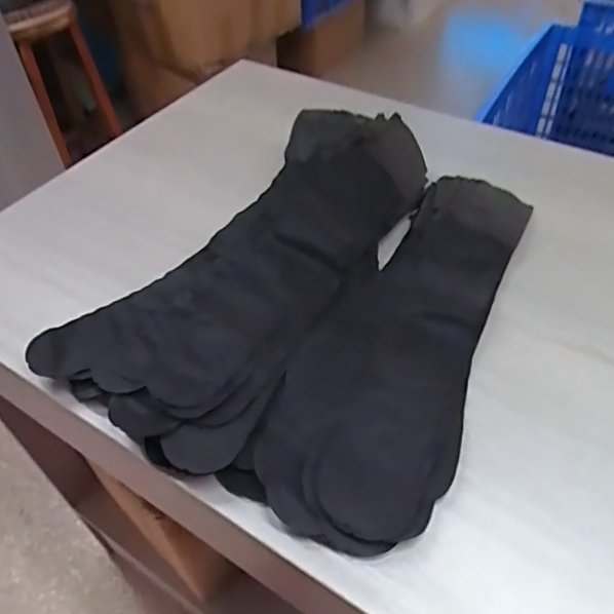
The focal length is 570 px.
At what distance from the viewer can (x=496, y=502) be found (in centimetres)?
41.9

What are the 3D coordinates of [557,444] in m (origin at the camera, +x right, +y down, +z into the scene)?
(0.196, 0.107, 0.451)

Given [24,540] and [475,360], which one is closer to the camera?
[475,360]

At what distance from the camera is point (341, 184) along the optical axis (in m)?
0.569

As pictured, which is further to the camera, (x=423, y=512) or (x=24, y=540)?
(x=24, y=540)

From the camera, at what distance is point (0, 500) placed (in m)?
1.194

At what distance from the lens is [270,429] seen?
1.432 ft

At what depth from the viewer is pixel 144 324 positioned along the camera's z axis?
20.34 inches

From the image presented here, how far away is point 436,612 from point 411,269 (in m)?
0.293

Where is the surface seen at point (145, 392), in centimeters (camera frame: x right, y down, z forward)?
(-12.8, 6.8, 45.4)

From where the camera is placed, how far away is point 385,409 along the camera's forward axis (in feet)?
1.464

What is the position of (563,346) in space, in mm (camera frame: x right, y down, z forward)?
(226, 35, 507)

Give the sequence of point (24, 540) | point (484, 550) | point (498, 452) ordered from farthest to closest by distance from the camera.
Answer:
point (24, 540) → point (498, 452) → point (484, 550)

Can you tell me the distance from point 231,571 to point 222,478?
0.413 metres

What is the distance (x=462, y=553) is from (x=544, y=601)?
57 millimetres

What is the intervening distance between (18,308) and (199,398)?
23.4 centimetres

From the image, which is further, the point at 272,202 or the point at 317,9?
the point at 317,9

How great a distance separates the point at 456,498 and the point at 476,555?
4.0 cm

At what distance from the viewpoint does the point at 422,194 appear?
640 mm

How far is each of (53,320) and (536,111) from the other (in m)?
1.777

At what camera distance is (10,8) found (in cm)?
131.7

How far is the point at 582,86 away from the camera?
5.783 feet

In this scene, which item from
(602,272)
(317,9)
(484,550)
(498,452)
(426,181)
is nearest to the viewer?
(484,550)
